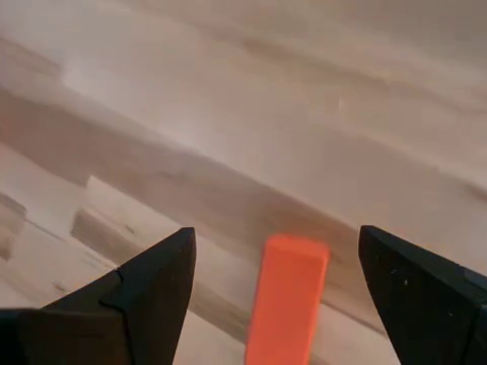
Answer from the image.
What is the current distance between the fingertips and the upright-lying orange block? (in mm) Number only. 53
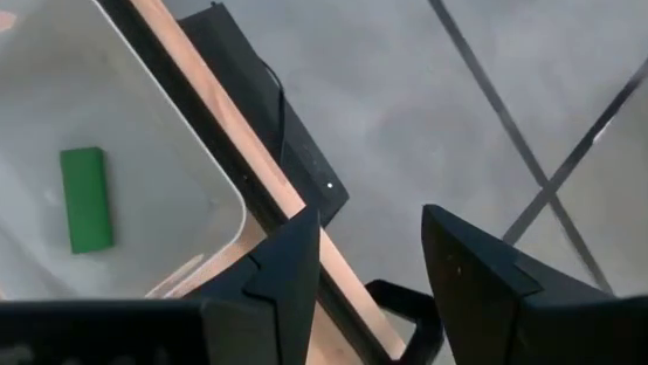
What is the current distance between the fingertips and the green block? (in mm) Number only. 256
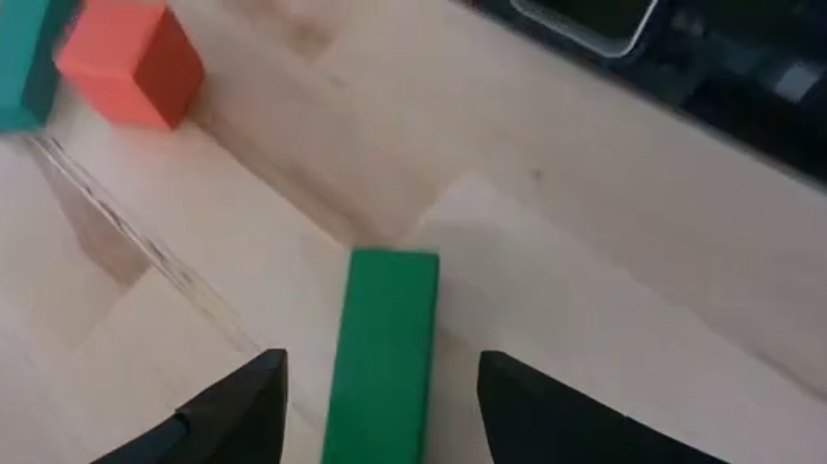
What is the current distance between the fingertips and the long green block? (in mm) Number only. 16
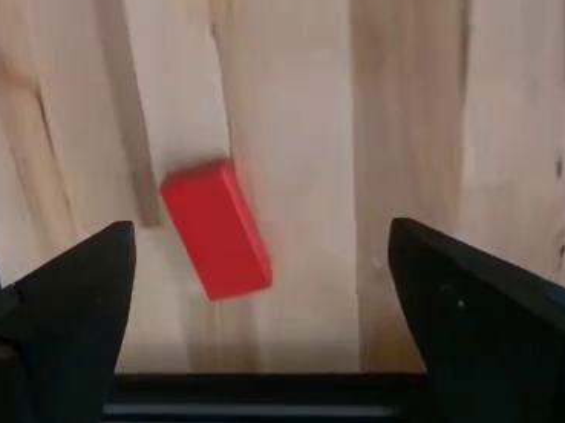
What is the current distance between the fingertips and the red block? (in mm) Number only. 107
